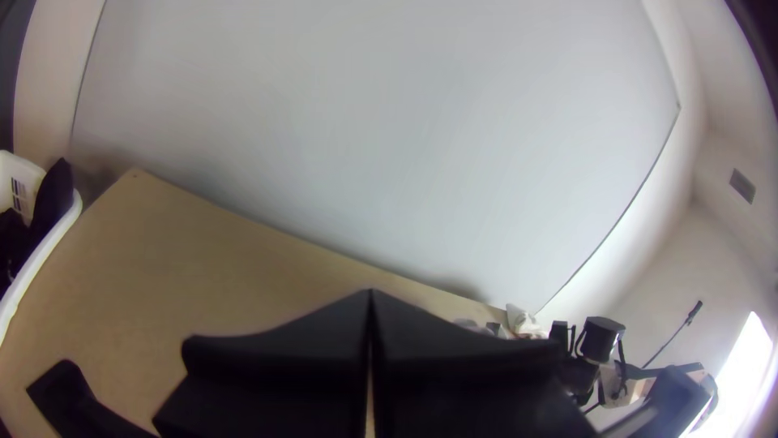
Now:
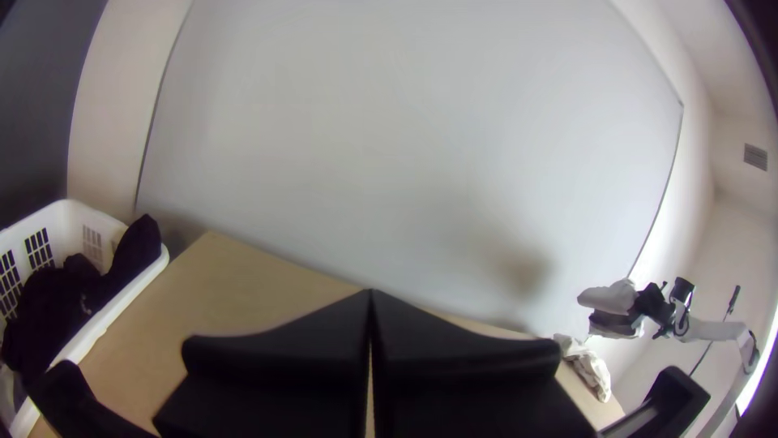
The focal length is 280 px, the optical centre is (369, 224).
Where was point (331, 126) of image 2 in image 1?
[278, 47]
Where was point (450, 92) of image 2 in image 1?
[428, 24]
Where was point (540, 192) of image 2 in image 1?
[514, 153]
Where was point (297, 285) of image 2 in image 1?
[219, 235]
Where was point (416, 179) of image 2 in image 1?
[371, 116]
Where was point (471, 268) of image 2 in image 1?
[424, 224]
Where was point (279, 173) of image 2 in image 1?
[213, 100]
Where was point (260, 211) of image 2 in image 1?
[191, 143]
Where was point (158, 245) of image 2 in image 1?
[70, 193]
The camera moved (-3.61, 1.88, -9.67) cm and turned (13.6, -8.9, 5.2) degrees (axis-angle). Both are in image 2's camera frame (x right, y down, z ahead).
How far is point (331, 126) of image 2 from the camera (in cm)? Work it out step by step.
Match in image 1: (278, 47)
Lens distortion: too large to triangulate
Estimated depth ≈ 62.5 cm
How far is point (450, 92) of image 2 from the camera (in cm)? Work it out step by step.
Match in image 1: (428, 24)
Lens distortion: too large to triangulate
Estimated depth ≈ 60.2 cm
